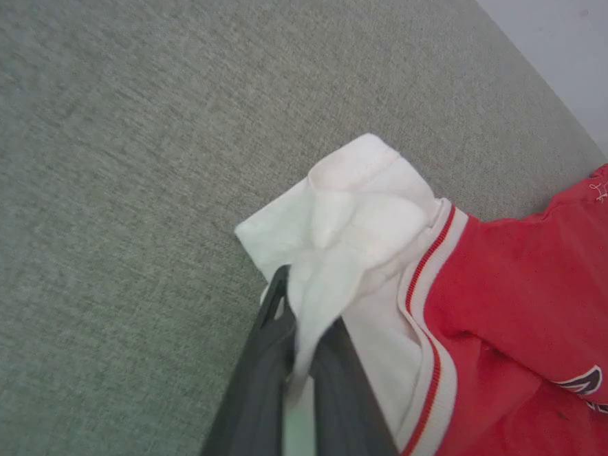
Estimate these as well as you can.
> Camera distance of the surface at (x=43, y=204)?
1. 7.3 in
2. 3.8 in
2
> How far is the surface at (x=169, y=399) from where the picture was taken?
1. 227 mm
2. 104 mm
2
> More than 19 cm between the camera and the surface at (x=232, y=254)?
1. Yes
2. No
2
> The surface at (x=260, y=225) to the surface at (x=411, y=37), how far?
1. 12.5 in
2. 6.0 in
2
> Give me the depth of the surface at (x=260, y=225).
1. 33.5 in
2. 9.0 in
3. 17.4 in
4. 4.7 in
4
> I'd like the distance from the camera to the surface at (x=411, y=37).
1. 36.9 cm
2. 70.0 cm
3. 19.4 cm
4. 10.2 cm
3
